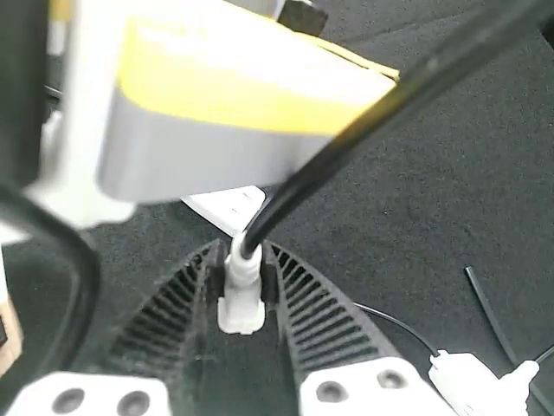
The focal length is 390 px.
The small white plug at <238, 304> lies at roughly 12.5 cm from the camera.
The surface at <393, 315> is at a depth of 24.9 cm.
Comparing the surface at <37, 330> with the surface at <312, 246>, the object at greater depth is the surface at <312, 246>.
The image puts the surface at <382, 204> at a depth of 27.6 cm.
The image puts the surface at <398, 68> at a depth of 32.6 cm.
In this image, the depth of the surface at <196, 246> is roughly 23.5 cm.
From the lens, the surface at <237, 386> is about 21.5 cm away.
